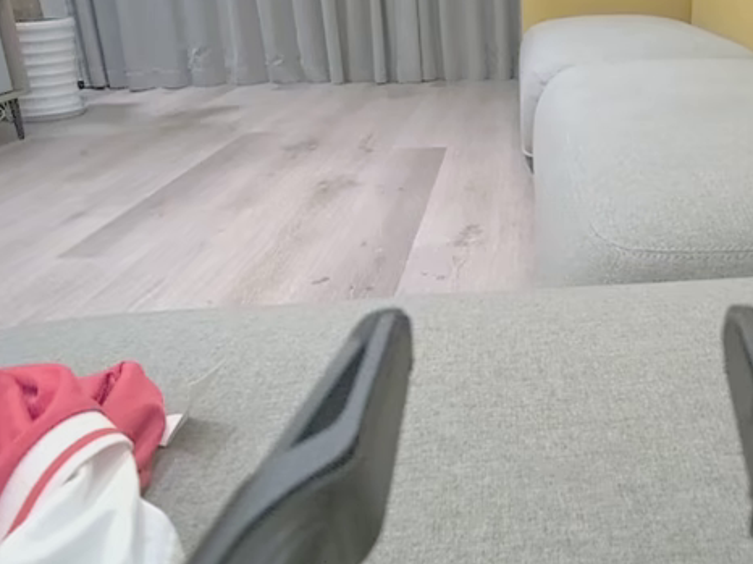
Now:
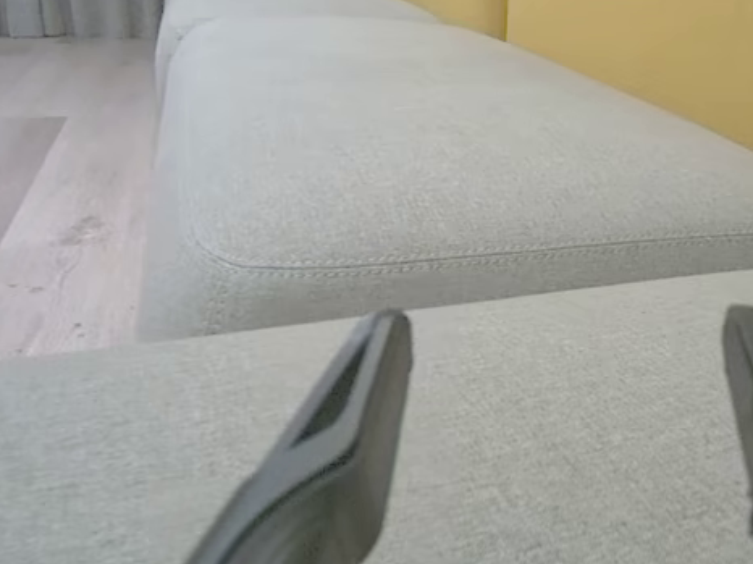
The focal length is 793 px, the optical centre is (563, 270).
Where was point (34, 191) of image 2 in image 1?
[430, 204]
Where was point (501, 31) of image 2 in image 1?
out of view
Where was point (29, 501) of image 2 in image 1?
[576, 337]
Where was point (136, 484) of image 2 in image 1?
[624, 335]
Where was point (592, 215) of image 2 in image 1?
out of view
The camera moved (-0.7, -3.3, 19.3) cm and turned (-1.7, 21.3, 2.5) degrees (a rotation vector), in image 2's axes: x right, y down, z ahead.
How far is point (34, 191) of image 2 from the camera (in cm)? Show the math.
Match in image 1: (430, 204)
Lens distortion: too large to triangulate
Depth ≈ 143.8 cm
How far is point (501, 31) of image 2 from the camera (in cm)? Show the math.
Match in image 1: out of view, so can't triangulate
Depth ≈ 157.7 cm
